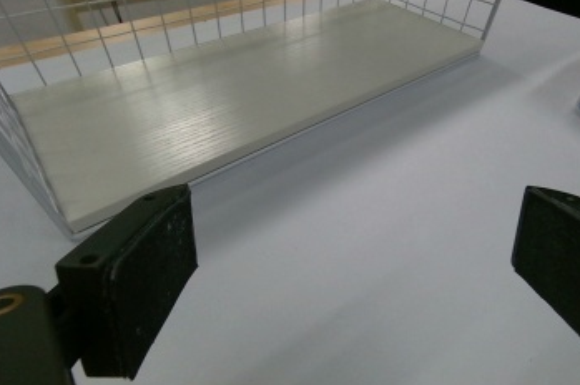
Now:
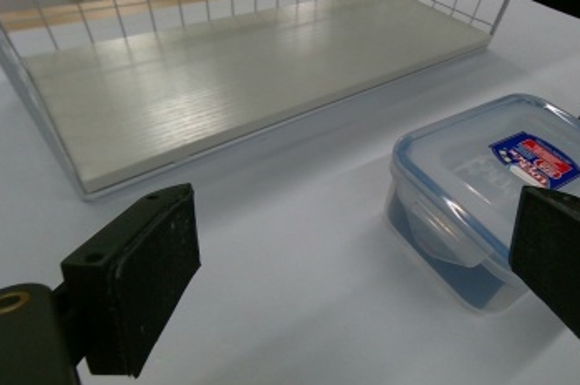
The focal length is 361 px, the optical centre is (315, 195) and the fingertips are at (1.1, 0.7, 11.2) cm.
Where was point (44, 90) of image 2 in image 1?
[30, 128]
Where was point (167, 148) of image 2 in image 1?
[155, 181]
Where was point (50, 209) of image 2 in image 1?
[37, 252]
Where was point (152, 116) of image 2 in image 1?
[139, 148]
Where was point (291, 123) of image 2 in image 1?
[285, 144]
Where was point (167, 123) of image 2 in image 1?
[154, 155]
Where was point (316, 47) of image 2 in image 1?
[308, 63]
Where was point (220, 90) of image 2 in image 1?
[209, 116]
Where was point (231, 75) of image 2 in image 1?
[221, 99]
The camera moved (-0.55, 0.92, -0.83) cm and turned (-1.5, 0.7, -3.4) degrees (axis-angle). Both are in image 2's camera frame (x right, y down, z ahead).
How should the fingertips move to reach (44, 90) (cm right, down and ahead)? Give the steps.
In image 1: (30, 128)
Lens distortion: small
Corrected for the turn = (30, 128) rotated by (1.5, -0.7, 3.4) degrees = (26, 100)
Shift in x = 26 - 44 = -18 px
Pixels from centre = 26 - 315 = -289 px
Depth = (focal length * move right - pixels from centre * move ahead) / shift = (361 * (-0.55) - (-289) * (-0.83)) / (-18) = (-198.55 - 239.87) / (-18) = -438.42 / (-18) = 24.4 cm
Right of the camera ≈ -18.6 cm
Down from the camera ≈ -7.2 cm
Offset = (right, down, depth) - fingertips = (-18.6, -7.2, 24.4) - (1.1, 0.7, 11.2) = (-19.7, -7.9, 13.2) cm
Is that point where the fingertips would close? no
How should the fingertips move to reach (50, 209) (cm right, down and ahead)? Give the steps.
In image 1: (37, 252)
Lens distortion: small
Corrected for the turn = (37, 252) rotated by (1.5, -0.7, 3.4) degrees = (28, 226)
Shift in x = 28 - 50 = -22 px
Pixels from centre = 28 - 315 = -287 px
Depth = (focal length * move right - pixels from centre * move ahead) / shift = (361 * (-0.55) - (-287) * (-0.83)) / (-22) = (-198.55 - 238.21) / (-22) = -436.76 / (-22) = 19.9 cm
Right of the camera ≈ -14.8 cm
Down from the camera ≈ 0.8 cm
Offset = (right, down, depth) - fingertips = (-14.8, 0.8, 19.9) - (1.1, 0.7, 11.2) = (-15.9, 0.1, 8.7) cm
Is that point where the fingertips would close? no
